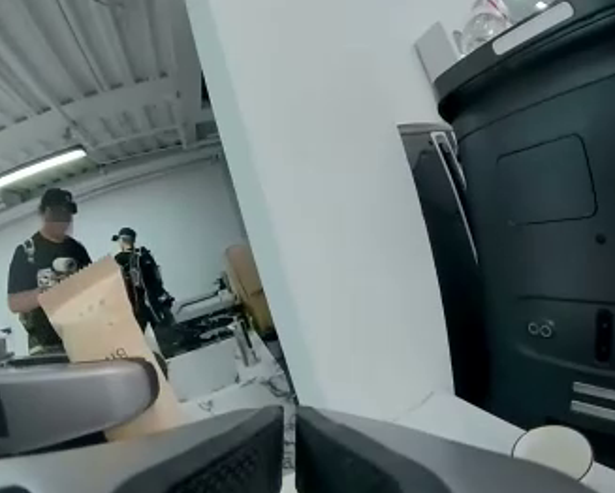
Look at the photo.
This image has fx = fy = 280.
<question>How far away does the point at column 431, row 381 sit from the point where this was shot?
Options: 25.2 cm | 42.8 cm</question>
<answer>42.8 cm</answer>
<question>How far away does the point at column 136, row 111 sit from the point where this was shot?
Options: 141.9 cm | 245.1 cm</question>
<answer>245.1 cm</answer>
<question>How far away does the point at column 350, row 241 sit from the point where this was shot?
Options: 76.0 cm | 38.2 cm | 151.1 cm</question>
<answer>38.2 cm</answer>
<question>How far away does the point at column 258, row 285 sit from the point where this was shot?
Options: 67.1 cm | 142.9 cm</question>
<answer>142.9 cm</answer>
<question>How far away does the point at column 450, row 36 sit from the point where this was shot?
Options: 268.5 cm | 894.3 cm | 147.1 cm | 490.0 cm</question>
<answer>147.1 cm</answer>
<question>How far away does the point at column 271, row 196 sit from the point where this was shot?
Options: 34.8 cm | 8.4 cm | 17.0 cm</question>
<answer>34.8 cm</answer>
